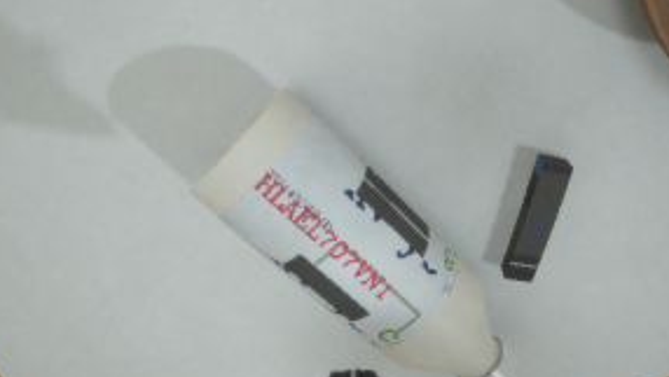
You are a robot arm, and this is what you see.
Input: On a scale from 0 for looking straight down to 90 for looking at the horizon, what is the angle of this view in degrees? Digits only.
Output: 27
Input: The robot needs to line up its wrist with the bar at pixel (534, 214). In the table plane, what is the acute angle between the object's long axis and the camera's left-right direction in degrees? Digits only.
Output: 83
